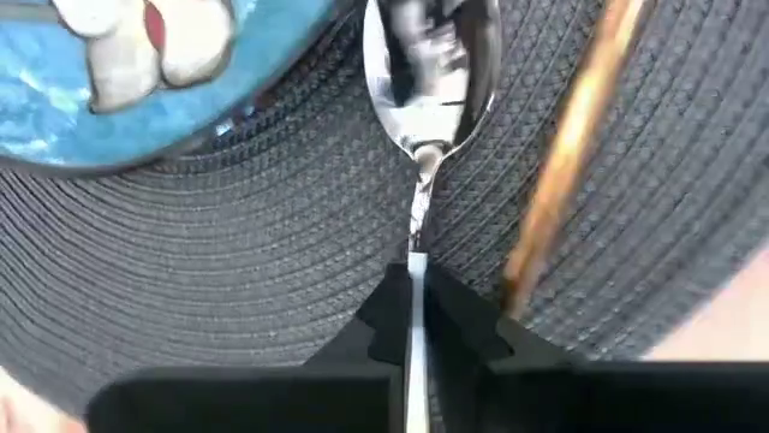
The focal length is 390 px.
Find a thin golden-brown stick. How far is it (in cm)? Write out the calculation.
Pixel: (577, 143)
Edge pixels: (549, 148), (586, 162)
Size in pixels = sqrt((586 - 549)**2 + (162 - 148)**2) = 40 px
Actual size ~ 1.0 cm
Depth = focal length * actual size / size in pixels = 390 * 1.0 / 40 = 9.8 cm
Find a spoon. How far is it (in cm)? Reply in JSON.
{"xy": [429, 60], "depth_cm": 9.8}
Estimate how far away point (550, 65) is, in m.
0.095
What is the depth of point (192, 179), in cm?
12.9
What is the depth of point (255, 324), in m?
0.127
